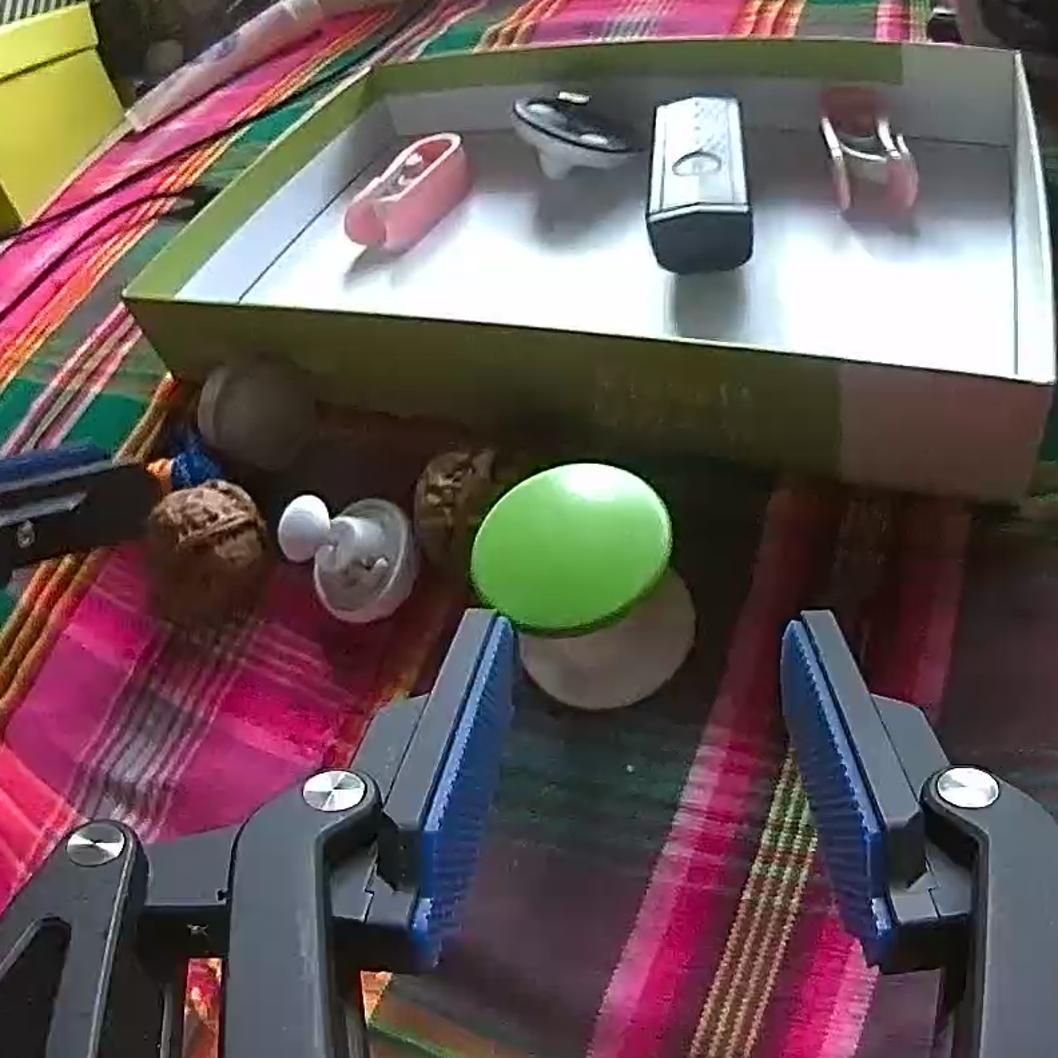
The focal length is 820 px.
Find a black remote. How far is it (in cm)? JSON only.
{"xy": [697, 179], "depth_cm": 20.8}
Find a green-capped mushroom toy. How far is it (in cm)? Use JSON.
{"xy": [575, 553], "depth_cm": 13.0}
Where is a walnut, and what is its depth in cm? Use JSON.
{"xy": [207, 553], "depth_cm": 15.7}
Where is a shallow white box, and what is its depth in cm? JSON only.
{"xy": [942, 440], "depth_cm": 14.1}
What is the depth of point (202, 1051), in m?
0.102
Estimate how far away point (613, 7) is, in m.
0.383
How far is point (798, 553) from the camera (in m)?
0.156
